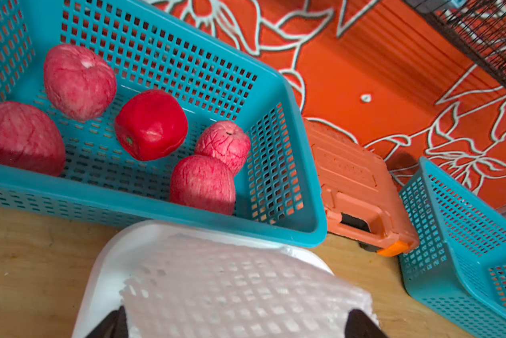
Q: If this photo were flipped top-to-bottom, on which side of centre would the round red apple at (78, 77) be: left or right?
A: left
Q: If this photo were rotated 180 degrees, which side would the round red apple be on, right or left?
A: right
